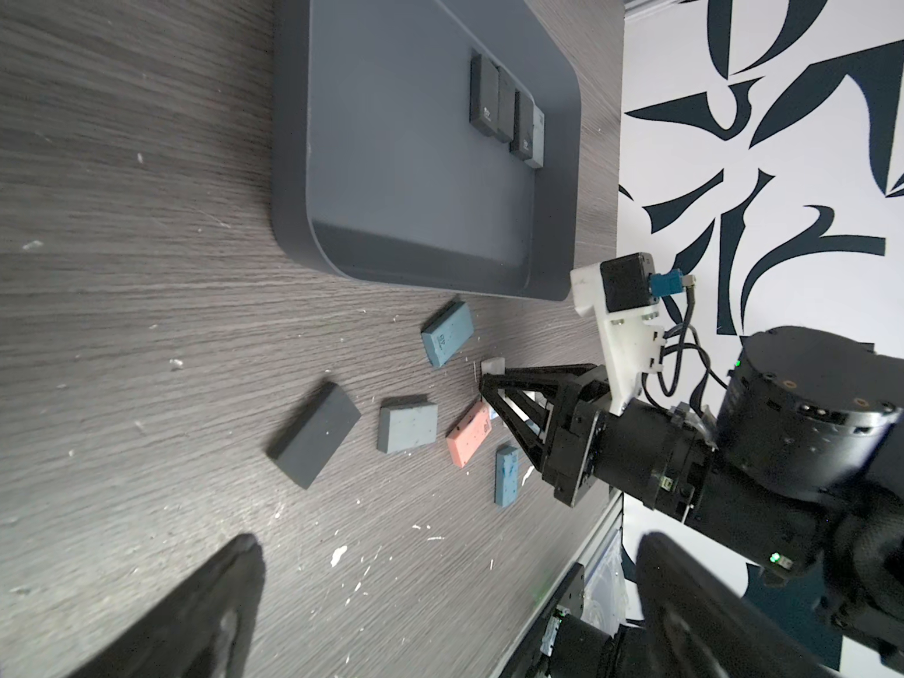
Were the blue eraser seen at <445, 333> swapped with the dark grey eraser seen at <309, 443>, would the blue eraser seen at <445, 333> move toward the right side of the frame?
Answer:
No
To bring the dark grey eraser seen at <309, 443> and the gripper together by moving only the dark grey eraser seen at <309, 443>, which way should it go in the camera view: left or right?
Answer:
Right
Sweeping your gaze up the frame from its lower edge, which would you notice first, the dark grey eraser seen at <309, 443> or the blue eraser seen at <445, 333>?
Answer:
The dark grey eraser
